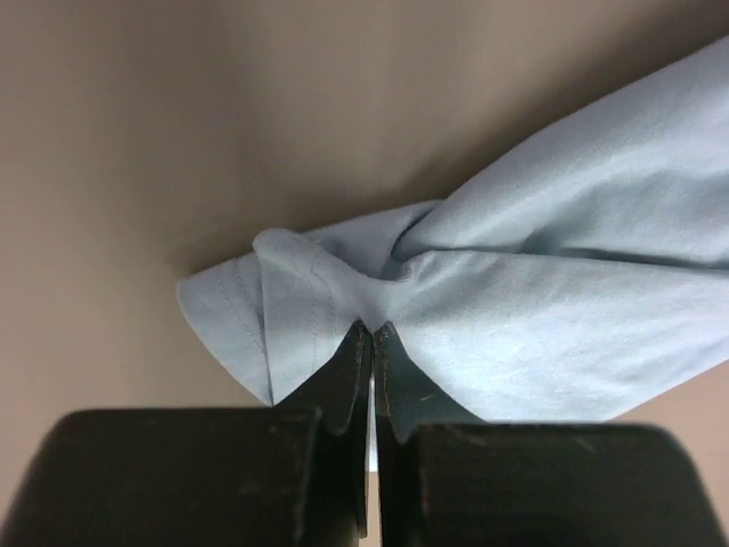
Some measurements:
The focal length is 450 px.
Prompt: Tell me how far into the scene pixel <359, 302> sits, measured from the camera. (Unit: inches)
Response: approx. 5.8 inches

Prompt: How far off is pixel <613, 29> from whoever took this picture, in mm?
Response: approx. 128 millimetres

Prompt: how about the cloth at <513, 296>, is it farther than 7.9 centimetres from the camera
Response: yes

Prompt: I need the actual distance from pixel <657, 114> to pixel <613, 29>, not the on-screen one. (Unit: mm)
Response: approx. 28 millimetres

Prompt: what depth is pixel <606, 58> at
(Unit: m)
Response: approx. 0.132 metres

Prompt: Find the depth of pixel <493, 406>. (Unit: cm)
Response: approx. 19.3 centimetres

